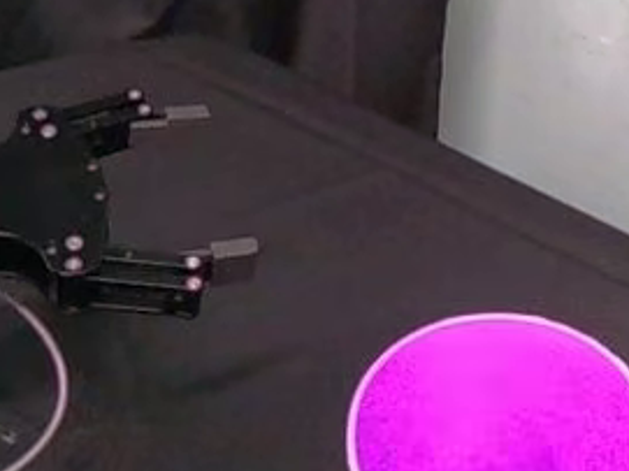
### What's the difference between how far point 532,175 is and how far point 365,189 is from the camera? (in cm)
36.8 cm

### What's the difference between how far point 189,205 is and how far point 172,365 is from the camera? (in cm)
13.4 cm

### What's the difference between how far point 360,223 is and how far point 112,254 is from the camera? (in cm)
22.3 cm

